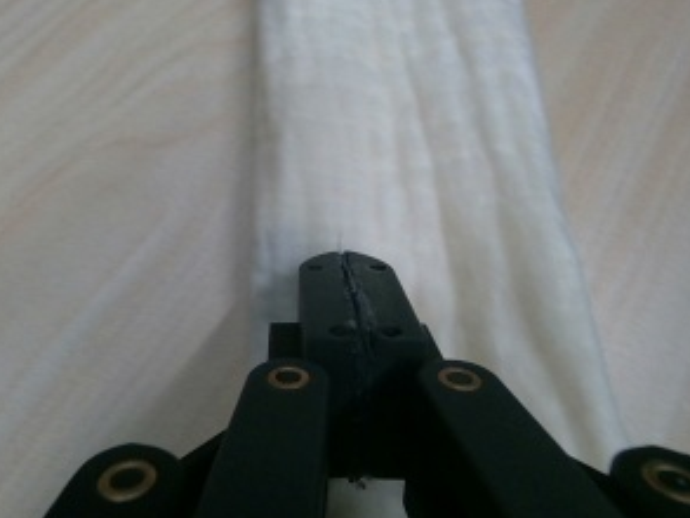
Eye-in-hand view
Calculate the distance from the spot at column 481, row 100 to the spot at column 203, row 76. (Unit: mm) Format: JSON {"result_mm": 78}
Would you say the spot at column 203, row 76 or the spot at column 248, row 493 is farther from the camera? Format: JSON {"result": "spot at column 203, row 76"}
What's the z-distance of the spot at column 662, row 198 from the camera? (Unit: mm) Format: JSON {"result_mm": 145}
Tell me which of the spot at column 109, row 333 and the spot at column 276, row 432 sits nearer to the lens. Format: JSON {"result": "spot at column 276, row 432"}
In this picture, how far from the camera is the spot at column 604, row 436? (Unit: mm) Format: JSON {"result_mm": 115}
